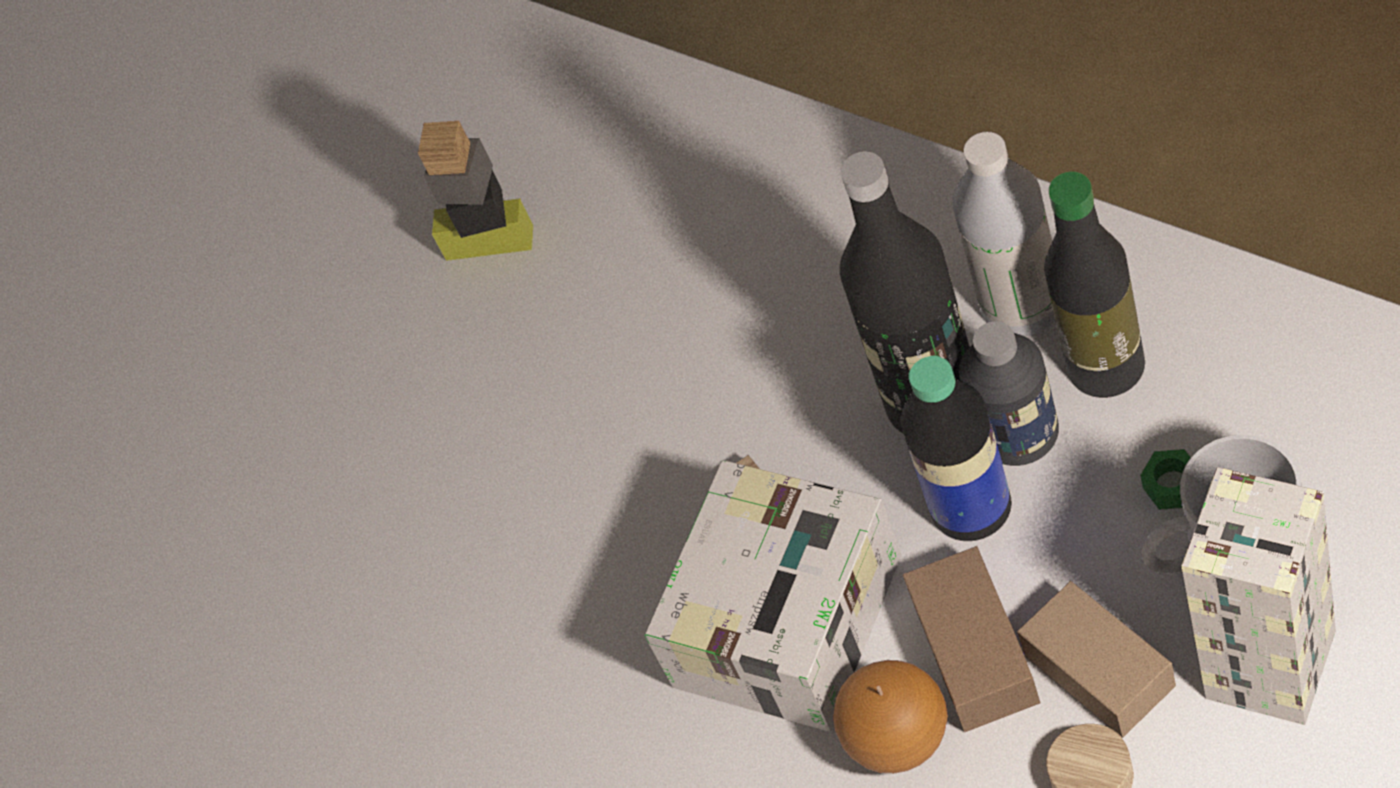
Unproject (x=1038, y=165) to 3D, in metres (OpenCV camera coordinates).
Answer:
(0.399, -0.270, 3.243)

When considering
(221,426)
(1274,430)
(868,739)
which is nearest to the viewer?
(868,739)

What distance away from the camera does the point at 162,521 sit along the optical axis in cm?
223.2

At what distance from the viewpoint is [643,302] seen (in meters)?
2.235

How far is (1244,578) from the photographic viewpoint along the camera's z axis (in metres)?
1.756

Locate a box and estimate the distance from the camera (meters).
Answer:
(775,594), 1.962 meters

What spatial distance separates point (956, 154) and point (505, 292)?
15.26 inches

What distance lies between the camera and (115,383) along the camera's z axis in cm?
231.8

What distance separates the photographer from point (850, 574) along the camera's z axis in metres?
1.957

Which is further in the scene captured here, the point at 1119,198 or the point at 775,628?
the point at 1119,198

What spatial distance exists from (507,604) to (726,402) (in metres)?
0.235

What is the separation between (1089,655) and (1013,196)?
339mm

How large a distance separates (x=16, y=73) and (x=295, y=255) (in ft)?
1.273

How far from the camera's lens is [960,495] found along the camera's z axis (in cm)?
199.1

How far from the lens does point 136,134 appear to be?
2.463 m

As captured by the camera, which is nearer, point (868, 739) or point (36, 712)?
point (868, 739)

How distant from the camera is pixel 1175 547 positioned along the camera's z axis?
6.584 ft

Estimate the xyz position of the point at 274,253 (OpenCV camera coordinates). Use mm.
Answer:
(-364, -120, 2353)
